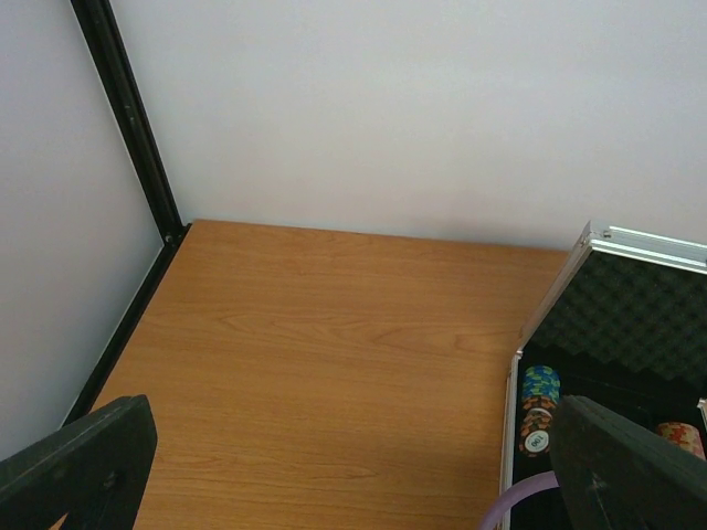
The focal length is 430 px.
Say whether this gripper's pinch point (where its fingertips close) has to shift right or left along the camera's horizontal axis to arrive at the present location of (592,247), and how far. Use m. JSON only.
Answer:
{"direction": "right", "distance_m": 0.198}

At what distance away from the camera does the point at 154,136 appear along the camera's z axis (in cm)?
61.7

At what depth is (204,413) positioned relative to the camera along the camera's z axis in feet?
1.58

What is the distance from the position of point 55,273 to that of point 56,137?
0.500 ft

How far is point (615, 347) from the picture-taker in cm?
46.1

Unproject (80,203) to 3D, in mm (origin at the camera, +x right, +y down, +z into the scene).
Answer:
(-327, -77, 521)

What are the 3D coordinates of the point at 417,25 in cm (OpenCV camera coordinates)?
(7.6, -27.0, 48.0)

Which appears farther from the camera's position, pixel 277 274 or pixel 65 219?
pixel 277 274

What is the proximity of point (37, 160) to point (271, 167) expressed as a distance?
28.6 centimetres

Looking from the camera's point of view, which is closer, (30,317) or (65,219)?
(30,317)

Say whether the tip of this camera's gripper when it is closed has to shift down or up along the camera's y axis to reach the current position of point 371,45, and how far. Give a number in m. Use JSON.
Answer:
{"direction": "up", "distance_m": 0.293}

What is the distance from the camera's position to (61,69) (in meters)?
0.47

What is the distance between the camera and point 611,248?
0.35 meters

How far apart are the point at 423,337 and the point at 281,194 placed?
306mm

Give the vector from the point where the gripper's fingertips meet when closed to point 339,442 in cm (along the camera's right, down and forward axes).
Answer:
(-1.1, 15.5, 37.0)

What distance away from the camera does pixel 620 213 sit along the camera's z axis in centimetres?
63.8

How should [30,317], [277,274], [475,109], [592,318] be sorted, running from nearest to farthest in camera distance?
[592,318], [30,317], [475,109], [277,274]

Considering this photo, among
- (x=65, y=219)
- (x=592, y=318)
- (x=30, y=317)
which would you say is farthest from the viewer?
(x=65, y=219)

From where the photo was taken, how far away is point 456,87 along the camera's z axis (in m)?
0.53

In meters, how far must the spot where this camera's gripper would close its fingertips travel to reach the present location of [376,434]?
0.41

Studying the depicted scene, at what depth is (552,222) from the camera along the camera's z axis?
2.173 feet

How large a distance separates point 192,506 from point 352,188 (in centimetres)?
45.0

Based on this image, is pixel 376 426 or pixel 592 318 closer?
pixel 592 318

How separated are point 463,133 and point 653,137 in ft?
0.79

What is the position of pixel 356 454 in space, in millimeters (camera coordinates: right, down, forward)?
(7, 199, 457)

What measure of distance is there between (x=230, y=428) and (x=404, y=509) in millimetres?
201

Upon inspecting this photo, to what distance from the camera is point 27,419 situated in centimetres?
46.6
